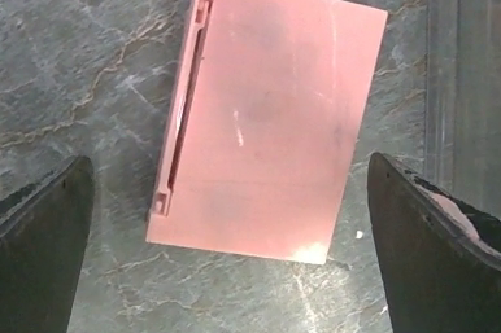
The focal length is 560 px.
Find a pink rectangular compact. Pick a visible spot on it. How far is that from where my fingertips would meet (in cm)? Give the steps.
Where the fingertips would meet: pixel (227, 167), depth ~ 14.9 cm
Pink rectangular compact: pixel (281, 43), depth ~ 14.5 cm
Forward = object depth - fingertip depth = 14.5 - 14.9 = -0.4 cm
Right of the fingertips ~ 1.4 cm
Down from the fingertips ~ -3.3 cm
Straight-line distance = sqrt(forward**2 + right**2 + down**2) = sqrt((-0.4)**2 + 1.4**2 + (-3.3)**2) = 3.6 cm
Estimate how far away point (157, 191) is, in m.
0.147
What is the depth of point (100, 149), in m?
0.152
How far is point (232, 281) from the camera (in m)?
0.165
